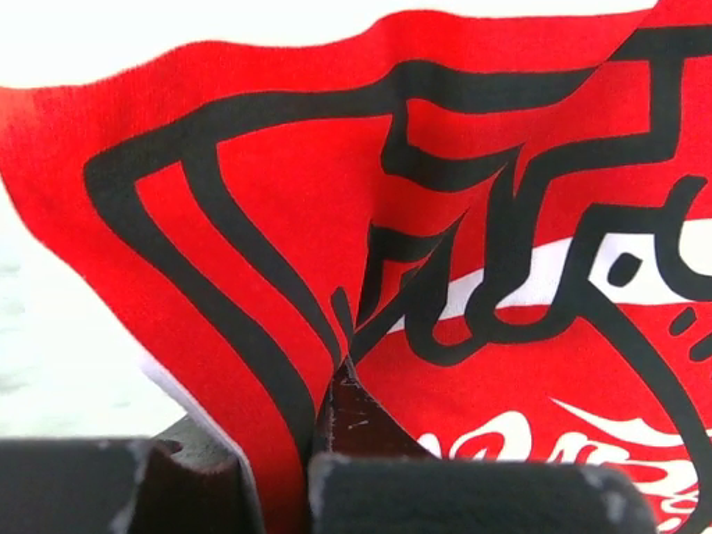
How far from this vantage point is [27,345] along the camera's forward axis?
19.3 cm

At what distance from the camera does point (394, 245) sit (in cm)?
13.9

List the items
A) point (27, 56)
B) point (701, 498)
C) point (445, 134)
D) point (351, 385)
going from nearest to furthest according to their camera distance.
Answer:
1. point (351, 385)
2. point (445, 134)
3. point (27, 56)
4. point (701, 498)

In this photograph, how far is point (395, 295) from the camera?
0.509 ft

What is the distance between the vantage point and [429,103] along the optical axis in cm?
12.6

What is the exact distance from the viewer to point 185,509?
4.2 centimetres

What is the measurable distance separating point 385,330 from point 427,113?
0.07 meters

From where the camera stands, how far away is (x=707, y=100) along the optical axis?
0.462 ft

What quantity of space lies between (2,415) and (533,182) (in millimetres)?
213

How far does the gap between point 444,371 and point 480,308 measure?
24mm

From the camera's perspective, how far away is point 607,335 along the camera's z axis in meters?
0.17

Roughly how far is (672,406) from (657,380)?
12mm

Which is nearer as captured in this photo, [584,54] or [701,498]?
[584,54]

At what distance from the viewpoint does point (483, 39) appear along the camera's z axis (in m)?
0.12

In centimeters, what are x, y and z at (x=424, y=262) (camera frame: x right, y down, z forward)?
(1.9, -0.1, 15.4)

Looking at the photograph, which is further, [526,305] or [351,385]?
[526,305]

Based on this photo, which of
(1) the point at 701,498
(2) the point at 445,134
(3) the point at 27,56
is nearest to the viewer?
(2) the point at 445,134

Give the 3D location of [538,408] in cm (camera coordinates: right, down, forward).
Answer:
(5.8, 4.5, 17.4)

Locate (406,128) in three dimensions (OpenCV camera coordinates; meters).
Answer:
(0.012, -0.032, 0.127)

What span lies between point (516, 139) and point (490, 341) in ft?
0.20

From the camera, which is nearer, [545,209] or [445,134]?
[445,134]

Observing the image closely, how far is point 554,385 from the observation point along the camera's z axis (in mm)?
171

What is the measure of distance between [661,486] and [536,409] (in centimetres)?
5.8
